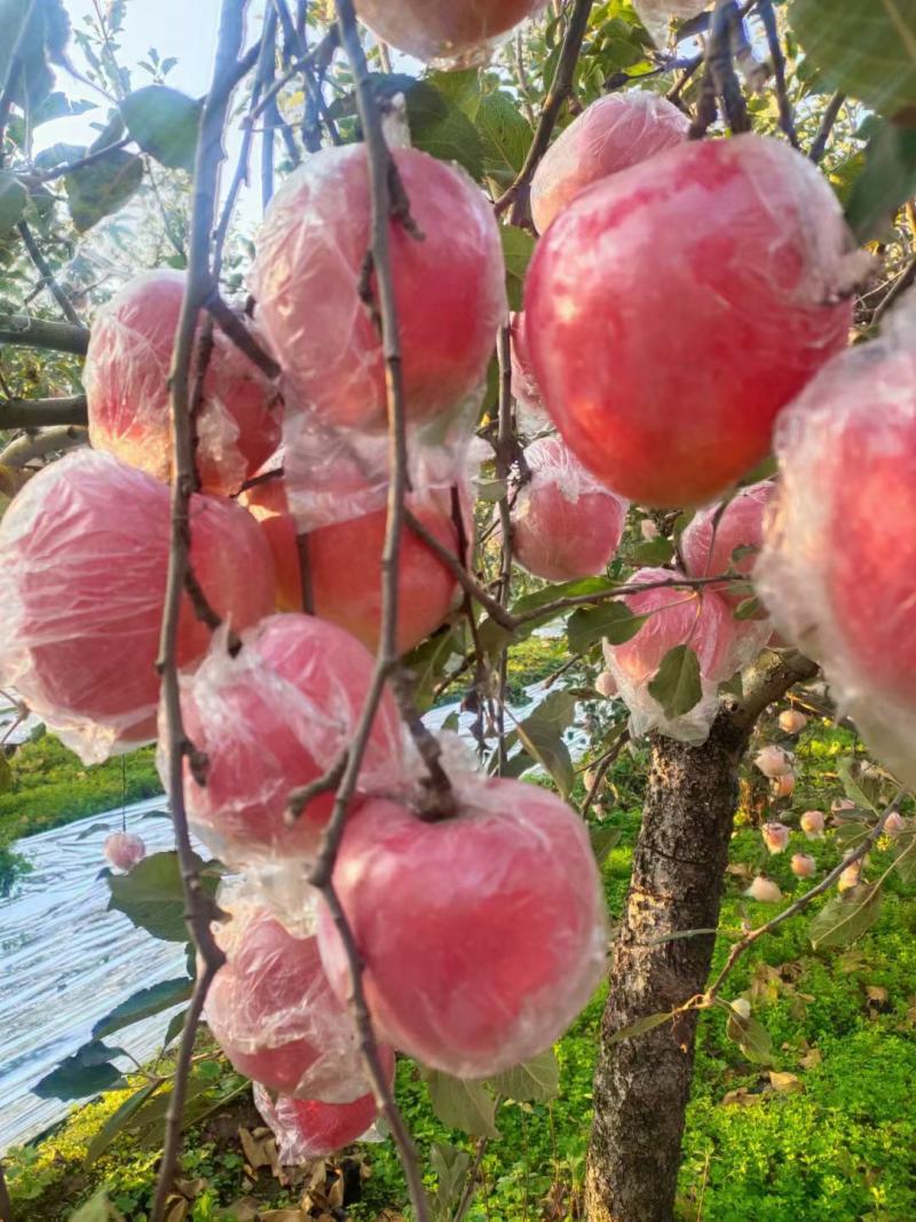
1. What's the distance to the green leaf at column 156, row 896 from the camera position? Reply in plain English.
The green leaf at column 156, row 896 lies at roughly 0.744 meters from the camera.
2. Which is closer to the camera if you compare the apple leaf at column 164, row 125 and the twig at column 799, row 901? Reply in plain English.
Looking at the apple leaf at column 164, row 125 and the twig at column 799, row 901, what sits nearer the lens is the apple leaf.
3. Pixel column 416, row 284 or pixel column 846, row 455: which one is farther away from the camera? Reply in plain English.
Comparing pixel column 416, row 284 with pixel column 846, row 455, the object at greater depth is pixel column 416, row 284.
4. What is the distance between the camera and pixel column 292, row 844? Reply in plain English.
Relative to the camera, pixel column 292, row 844 sits at a depth of 0.516 meters.
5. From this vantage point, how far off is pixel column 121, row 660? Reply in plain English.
Looking through the camera, pixel column 121, row 660 is about 0.548 meters away.
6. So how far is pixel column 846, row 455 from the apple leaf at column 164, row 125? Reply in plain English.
The segment joining pixel column 846, row 455 and the apple leaf at column 164, row 125 has a length of 0.365 meters.
